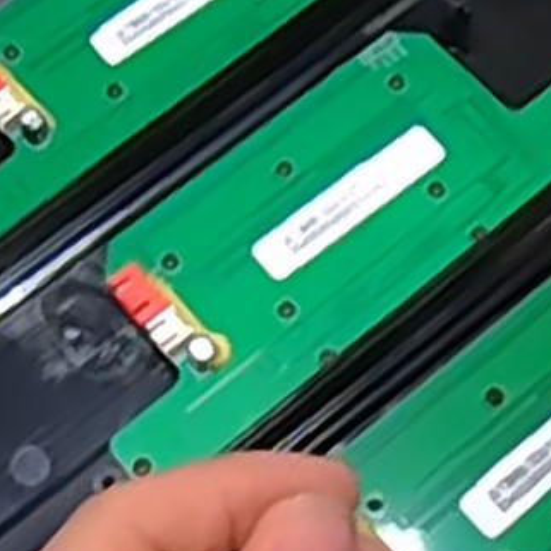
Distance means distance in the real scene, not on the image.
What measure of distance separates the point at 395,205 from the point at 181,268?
0.163ft

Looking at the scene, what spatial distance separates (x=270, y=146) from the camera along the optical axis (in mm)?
310

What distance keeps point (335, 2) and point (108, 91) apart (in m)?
0.059

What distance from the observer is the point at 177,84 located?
12.55 inches

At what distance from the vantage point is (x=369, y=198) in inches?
11.91

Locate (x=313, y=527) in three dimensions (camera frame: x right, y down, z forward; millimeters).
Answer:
(6, 39, 216)

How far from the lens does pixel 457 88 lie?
312mm

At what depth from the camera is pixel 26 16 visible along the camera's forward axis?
12.85 inches

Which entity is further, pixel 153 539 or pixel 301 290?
pixel 301 290

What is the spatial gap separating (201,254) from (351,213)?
0.112 ft

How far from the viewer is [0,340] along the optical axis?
0.983ft

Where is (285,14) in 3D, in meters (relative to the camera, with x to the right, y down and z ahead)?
(0.002, -0.063, 0.326)

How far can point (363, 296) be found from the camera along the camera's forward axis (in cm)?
29.6

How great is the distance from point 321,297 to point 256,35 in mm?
70

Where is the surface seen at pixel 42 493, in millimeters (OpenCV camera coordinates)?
(-49, 46, 288)

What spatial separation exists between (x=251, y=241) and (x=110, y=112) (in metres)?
0.047

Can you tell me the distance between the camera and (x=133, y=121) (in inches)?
12.42

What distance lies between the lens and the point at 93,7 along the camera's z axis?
327 mm

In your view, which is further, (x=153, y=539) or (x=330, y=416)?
(x=330, y=416)
